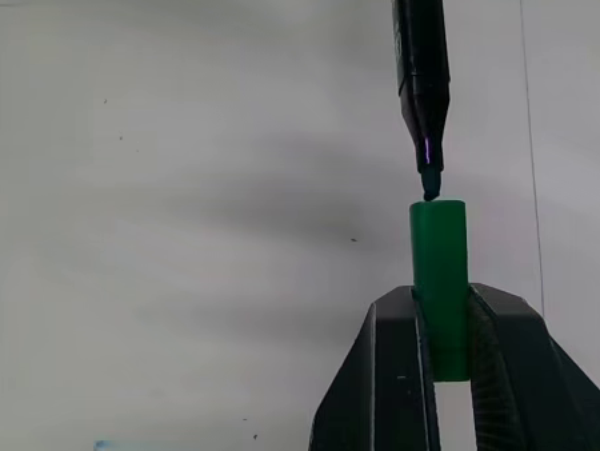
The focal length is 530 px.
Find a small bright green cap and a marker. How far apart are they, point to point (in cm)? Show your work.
Small bright green cap: pixel (438, 246), depth: about 9.6 cm
Marker: pixel (422, 39), depth: about 11.3 cm
Offset in the image plane: about 4.6 cm
Depth offset = 11.3 - 9.6 = 1.7 cm
Straight-line distance = sqrt(offset in the image plane^2 + depth offset^2) = sqrt(4.6^2 + 1.7^2) = 4.9 cm
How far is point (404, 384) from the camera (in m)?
0.068
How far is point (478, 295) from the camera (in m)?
0.092
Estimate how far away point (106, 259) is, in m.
0.179
